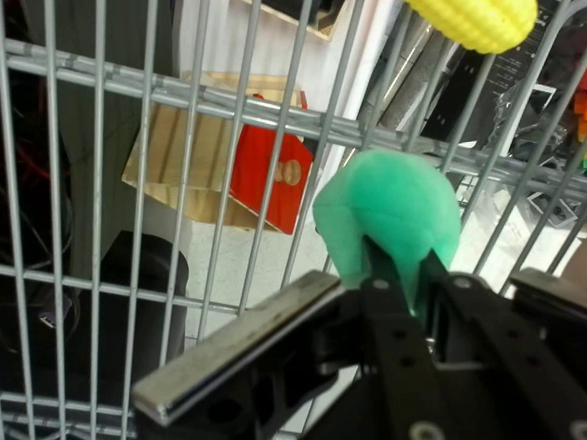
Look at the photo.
Seen from the camera, the soft green toy at [397, 189] lies at a depth of sixteen centimetres.
As the crow flies, the surface at [394, 275] to the surface at [405, 181] is four centimetres.
The surface at [581, 309] has a depth from the camera of eleven centimetres.
